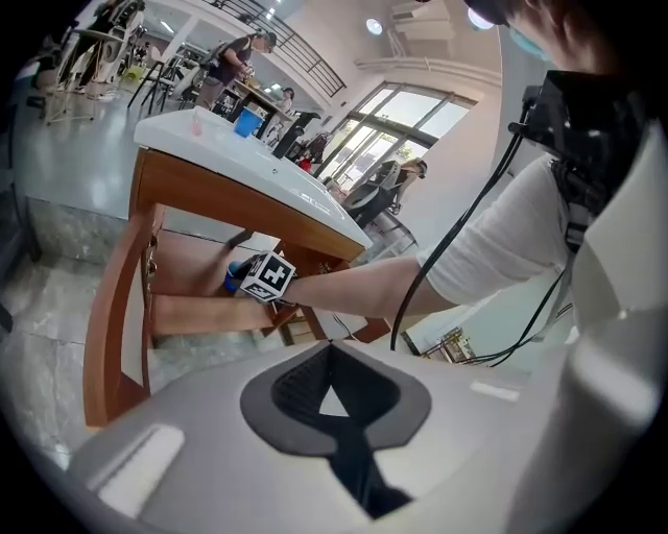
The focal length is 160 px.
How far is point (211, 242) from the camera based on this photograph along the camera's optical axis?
47.3cm

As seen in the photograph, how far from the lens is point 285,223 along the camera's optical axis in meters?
0.292

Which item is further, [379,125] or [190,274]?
[379,125]

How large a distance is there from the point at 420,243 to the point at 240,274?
7.868 ft

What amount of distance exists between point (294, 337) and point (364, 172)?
12.202 ft

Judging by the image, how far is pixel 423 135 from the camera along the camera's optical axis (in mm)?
2554

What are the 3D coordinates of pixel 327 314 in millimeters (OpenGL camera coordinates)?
(-15, -185, -572)

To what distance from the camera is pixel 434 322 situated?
192.8 centimetres

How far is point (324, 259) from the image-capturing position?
1.967 feet

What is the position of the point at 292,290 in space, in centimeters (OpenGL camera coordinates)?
(-7.9, -5.3, -31.8)

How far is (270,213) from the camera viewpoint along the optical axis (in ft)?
0.850

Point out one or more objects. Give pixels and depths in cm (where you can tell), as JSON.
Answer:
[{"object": "cup", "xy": [235, 276], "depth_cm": 37.1}, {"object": "counter", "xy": [241, 156]}]

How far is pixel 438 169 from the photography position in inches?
80.08

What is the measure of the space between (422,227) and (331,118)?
465.6 centimetres

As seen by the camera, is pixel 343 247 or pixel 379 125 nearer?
pixel 343 247

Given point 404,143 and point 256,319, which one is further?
point 404,143

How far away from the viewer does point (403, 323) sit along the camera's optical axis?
212.8 centimetres

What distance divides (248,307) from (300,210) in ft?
2.195
